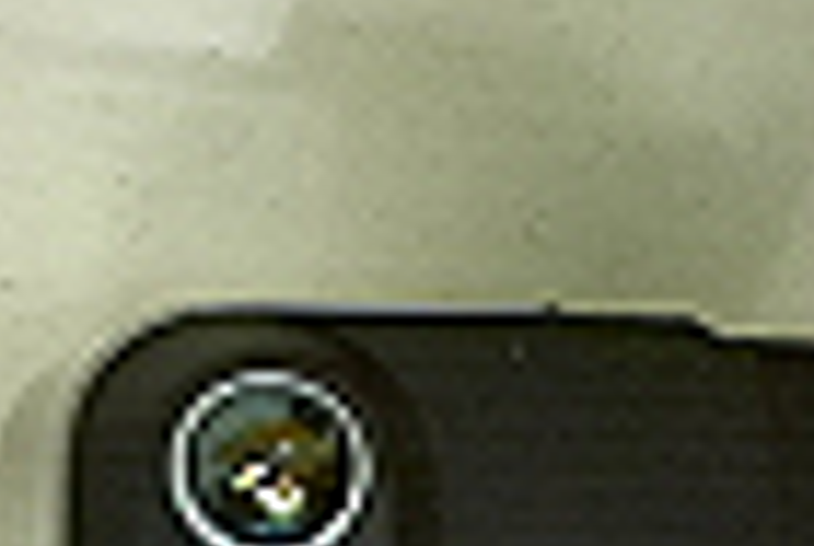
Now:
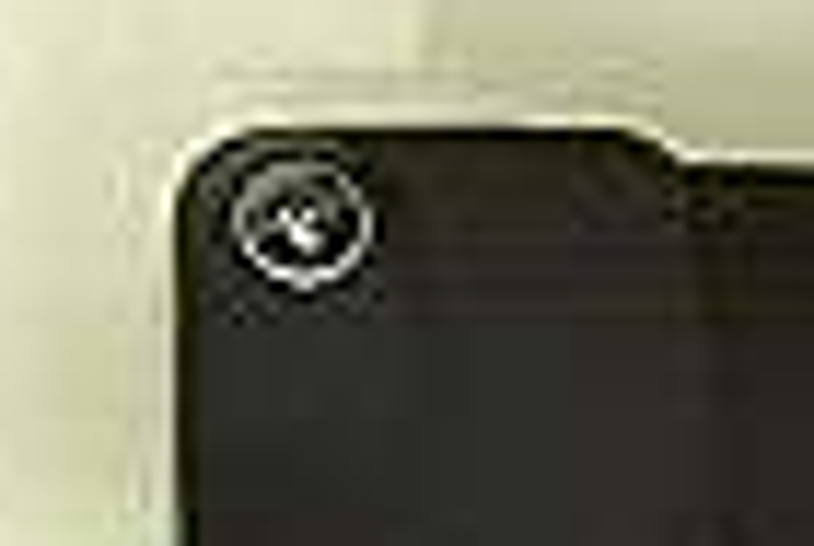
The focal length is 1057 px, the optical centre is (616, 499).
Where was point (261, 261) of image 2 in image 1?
[211, 534]
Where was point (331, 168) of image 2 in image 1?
[309, 381]
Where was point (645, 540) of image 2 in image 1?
out of view
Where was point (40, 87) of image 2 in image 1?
out of view
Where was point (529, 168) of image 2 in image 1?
[576, 382]
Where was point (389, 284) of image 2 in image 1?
out of view
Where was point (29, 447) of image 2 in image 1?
out of view
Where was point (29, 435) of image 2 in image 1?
out of view
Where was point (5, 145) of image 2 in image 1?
out of view
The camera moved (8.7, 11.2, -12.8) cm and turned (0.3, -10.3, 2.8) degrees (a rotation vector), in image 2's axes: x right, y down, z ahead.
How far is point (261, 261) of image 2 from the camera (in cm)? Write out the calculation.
Match in image 1: (211, 534)
Lens distortion: small
Without the rotation = (211, 534) rotated by (-0.3, 10.3, -2.8) degrees = (419, 552)
Disparity in y = 552 - 261 = 291 px
Pixels from centre = 552 - 499 = 53 px
Depth = (focal length * move down - pixels from centre * move ahead) / disparity = (1057 * 11.2 - 53 * (-12.8)) / 291 = (11838.4 - (-678.4)) / 291 = 12516.8 / 291 = 43.0 cm
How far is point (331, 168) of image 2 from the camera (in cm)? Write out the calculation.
Match in image 1: (309, 381)
Lens distortion: small
Without the rotation = (309, 381) rotated by (-0.3, 10.3, -2.8) degrees = (502, 401)
Disparity in y = 401 - 168 = 233 px
Pixels from centre = 401 - 499 = -98 px
Depth = (focal length * move down - pixels from centre * move ahead) / disparity = (1057 * 11.2 - (-98) * (-12.8)) / 233 = (11838.4 - 1254.4) / 233 = 10584 / 233 = 45.4 cm
